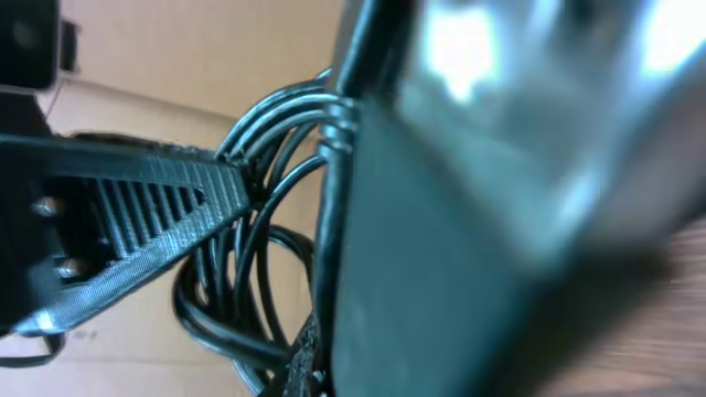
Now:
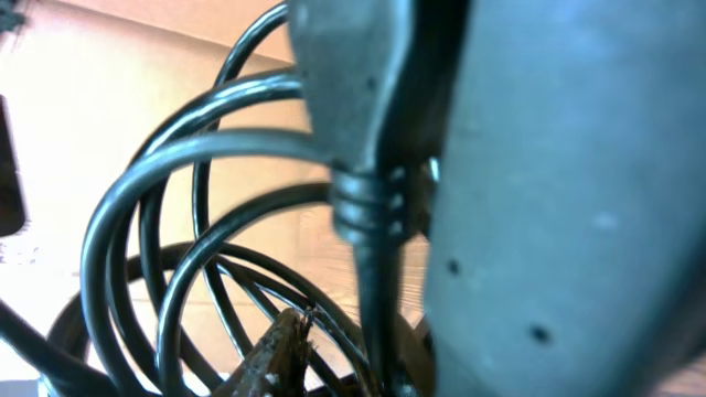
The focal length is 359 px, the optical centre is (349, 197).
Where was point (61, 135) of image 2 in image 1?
hidden
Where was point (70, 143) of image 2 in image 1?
hidden
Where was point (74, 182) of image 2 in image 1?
hidden
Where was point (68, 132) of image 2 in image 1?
hidden
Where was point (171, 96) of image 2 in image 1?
hidden
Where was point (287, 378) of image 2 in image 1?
on the gripper
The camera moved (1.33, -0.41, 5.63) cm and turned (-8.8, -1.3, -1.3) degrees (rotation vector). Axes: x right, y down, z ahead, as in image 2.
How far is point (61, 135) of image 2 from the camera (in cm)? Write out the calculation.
Match in image 1: hidden, so can't triangulate
Depth ≈ 77.1 cm
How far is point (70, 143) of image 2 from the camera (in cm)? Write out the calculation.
Match in image 1: hidden, so can't triangulate
Depth ≈ 77.3 cm
